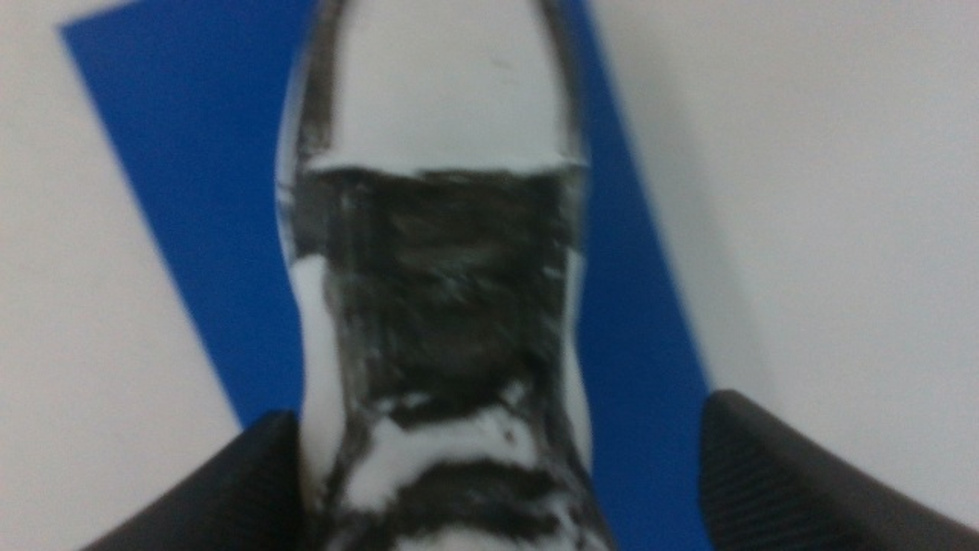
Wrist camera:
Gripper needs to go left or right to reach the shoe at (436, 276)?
Left.
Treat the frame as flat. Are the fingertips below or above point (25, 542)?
Above.
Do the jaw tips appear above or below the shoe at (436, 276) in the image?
Below.
